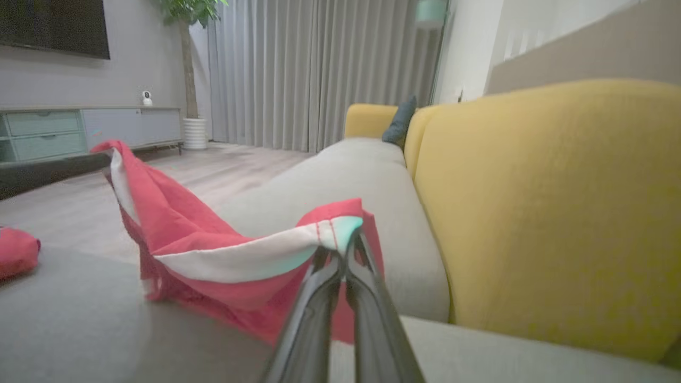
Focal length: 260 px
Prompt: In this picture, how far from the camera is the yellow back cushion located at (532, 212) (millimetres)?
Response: The camera is 343 millimetres from the yellow back cushion located at (532, 212).

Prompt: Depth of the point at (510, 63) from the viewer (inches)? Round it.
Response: Around 46 inches.

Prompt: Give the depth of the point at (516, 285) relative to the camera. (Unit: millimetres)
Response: About 375 millimetres from the camera.

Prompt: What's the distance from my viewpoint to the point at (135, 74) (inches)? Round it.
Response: 100 inches, roughly.

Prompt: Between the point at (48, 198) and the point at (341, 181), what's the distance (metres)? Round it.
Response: Roughly 1.83 metres in a straight line.

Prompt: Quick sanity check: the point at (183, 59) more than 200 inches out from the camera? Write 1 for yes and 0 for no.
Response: 0

